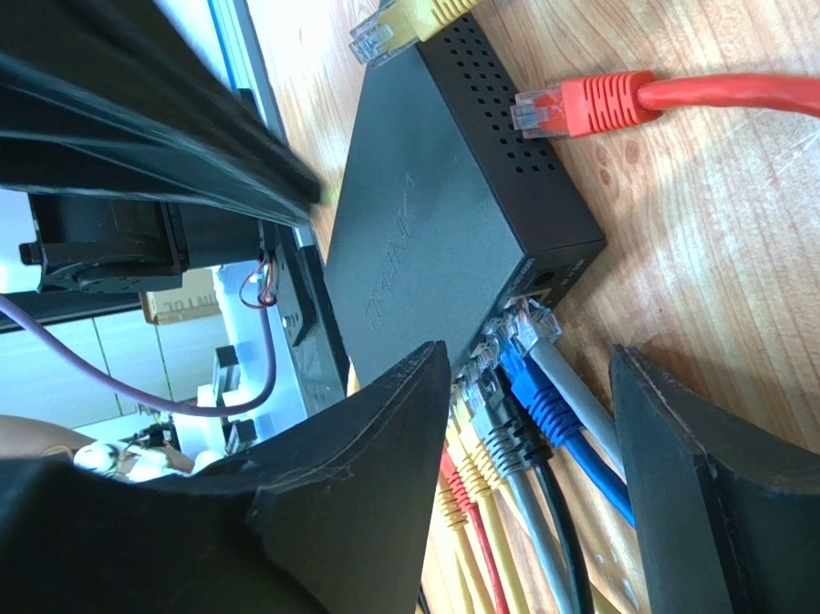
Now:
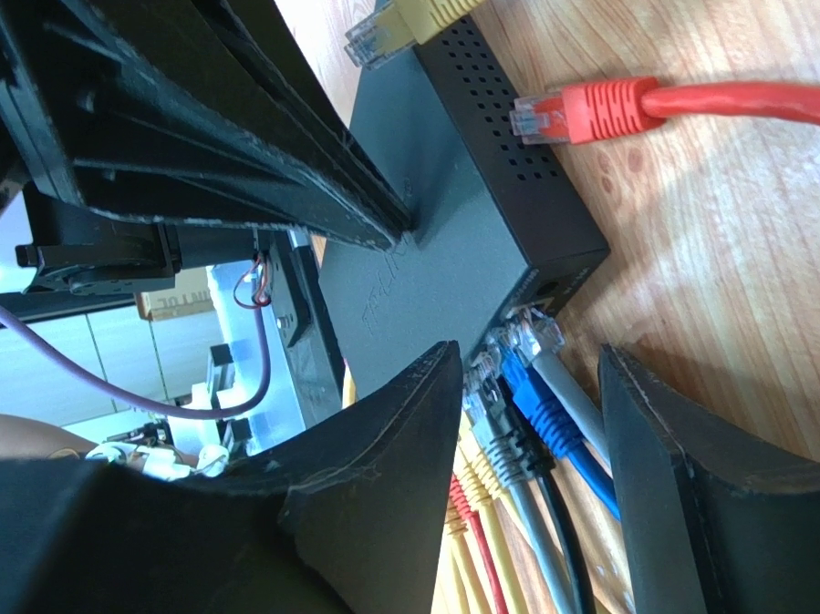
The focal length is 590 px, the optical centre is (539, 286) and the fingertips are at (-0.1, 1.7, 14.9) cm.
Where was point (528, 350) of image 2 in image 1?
[526, 340]
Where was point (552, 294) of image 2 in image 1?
[549, 285]
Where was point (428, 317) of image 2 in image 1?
[428, 309]
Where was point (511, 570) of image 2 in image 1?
[509, 562]
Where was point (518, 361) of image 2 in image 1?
[516, 351]
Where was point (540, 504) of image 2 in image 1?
[538, 493]
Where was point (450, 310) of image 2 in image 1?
[450, 301]
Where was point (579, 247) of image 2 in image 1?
[576, 237]
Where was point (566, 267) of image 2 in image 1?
[563, 257]
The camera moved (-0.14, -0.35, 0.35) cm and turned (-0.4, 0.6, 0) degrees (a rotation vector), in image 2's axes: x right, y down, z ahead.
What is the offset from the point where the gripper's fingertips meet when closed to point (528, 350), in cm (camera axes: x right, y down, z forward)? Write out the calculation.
In image 1: (526, 340)
Lens distortion: small
With the camera's turn undone = (526, 340) rotated by (0.4, -0.6, 0) degrees = (520, 336)
Disparity in y = 336 - 350 = -14 px
Pixels from centre = 336 - 286 = 50 px
Depth = (focal length * move down - pixels from centre * move ahead) / disparity = (590 * (-0.35) - 50 * 0.35) / (-14) = (-206.5 - 17.5) / (-14) = -224 / (-14) = 16.0 cm
Right of the camera = (x - centre x) * depth / focal length = (528 - 539) * 16.0 / 590 = -0.3 cm
Down from the camera = (y - centre y) * depth / focal length = (350 - 286) * 16.0 / 590 = 1.7 cm
Offset = (right, down, depth) - fingertips = (-0.3, 1.7, 16.0) - (-0.1, 1.7, 14.9) = (-0.2, 0.0, 1.1) cm
Between the fingers? maybe
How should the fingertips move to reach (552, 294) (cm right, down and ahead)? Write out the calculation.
In image 1: (549, 285)
Lens distortion: small
With the camera's turn undone = (549, 285) rotated by (0.4, -0.6, 0) degrees = (543, 281)
Disparity in y = 281 - 294 = -13 px
Pixels from centre = 281 - 286 = -5 px
Depth = (focal length * move down - pixels from centre * move ahead) / disparity = (590 * (-0.35) - (-5) * 0.35) / (-13) = (-206.5 - (-1.75)) / (-13) = -204.75 / (-13) = 15.8 cm
Right of the camera = (x - centre x) * depth / focal length = (552 - 539) * 15.8 / 590 = 0.3 cm
Down from the camera = (y - centre y) * depth / focal length = (294 - 286) * 15.8 / 590 = 0.2 cm
Offset = (right, down, depth) - fingertips = (0.3, 0.2, 15.8) - (-0.1, 1.7, 14.9) = (0.4, -1.5, 0.9) cm
Between the fingers? no
